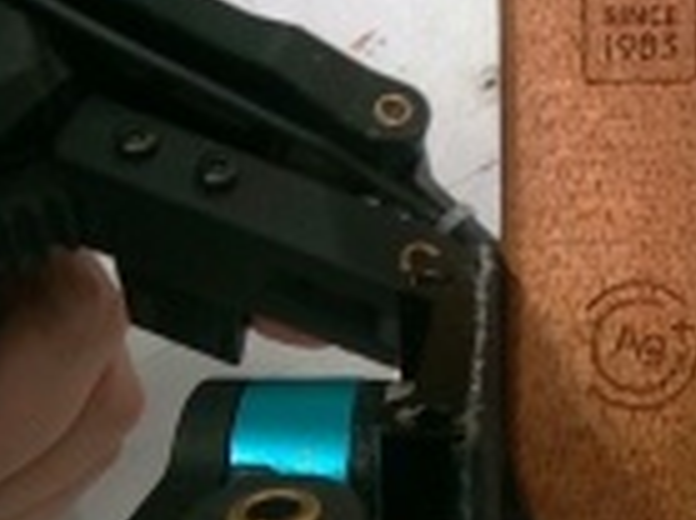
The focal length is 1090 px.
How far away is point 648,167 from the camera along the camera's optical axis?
0.287ft

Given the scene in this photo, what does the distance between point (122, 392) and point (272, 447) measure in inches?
4.86

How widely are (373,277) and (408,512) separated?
0.136 ft

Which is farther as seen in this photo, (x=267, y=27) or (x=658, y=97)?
(x=267, y=27)

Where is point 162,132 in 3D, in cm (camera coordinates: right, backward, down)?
(-1.9, -12.2, -1.4)

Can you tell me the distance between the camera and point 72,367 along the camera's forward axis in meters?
0.177

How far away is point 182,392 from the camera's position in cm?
25.3

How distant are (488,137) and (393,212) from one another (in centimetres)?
15.3

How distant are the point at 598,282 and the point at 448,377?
1.8cm

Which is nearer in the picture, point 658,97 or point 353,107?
point 658,97

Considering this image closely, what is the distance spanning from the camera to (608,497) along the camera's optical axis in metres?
0.090

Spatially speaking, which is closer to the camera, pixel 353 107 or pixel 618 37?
pixel 618 37

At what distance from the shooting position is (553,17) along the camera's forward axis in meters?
0.093

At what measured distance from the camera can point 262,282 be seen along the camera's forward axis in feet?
0.405

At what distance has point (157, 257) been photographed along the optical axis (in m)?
0.137

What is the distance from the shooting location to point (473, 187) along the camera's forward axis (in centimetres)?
25.8

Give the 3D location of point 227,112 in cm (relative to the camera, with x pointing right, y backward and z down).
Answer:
(-1.3, -13.0, -1.7)

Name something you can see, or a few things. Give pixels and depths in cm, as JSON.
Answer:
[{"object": "flat brown wooden spatula", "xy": [633, 197], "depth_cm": 8.8}]
